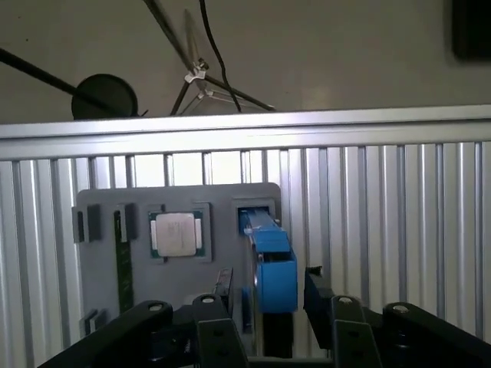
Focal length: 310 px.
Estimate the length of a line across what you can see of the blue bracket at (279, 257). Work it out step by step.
Physical span ≈ 2.2 cm
Edge pixels: (256, 263), (294, 254)
Span in the image = √((294 - 256)² + (263 - 254)²) = 39 px
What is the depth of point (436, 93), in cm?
111.8
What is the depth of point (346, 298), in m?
0.113
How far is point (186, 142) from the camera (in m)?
0.312
